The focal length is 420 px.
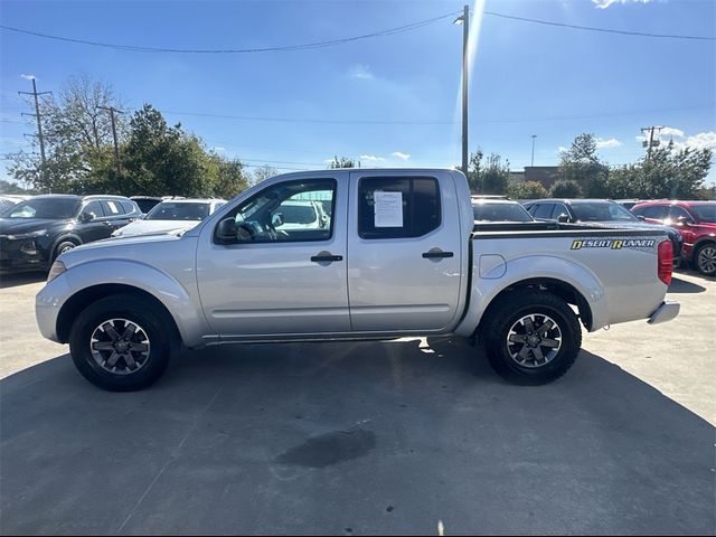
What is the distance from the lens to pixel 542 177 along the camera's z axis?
63750 millimetres

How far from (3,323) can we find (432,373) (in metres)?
6.01

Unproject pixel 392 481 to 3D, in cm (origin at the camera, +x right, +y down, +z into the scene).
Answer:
(21, 132, 260)

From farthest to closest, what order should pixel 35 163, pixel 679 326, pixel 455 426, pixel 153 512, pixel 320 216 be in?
pixel 35 163 > pixel 679 326 > pixel 320 216 > pixel 455 426 > pixel 153 512

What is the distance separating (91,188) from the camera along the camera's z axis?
27.1 m

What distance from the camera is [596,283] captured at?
3871 mm

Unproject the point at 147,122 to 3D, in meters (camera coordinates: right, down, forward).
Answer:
(-12.35, -8.55, 24.64)

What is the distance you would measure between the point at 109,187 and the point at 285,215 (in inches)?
1045

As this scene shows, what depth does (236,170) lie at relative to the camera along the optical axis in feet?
157

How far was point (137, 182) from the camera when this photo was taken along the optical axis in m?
24.5

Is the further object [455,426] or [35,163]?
[35,163]

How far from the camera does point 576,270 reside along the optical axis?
3.84 metres

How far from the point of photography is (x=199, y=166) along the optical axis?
25312 millimetres

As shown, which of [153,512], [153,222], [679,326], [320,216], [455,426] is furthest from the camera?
[153,222]

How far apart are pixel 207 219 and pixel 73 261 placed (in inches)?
50.3

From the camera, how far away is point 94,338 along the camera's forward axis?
149 inches

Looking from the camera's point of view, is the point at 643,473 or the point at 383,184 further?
the point at 383,184

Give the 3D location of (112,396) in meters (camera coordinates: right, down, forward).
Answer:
(-2.21, 1.15, 3.78)

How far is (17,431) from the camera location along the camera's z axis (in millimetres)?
3213

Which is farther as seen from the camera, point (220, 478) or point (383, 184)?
point (383, 184)

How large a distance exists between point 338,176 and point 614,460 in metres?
3.04

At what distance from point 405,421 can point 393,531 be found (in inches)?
45.2

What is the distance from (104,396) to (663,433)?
15.1 ft
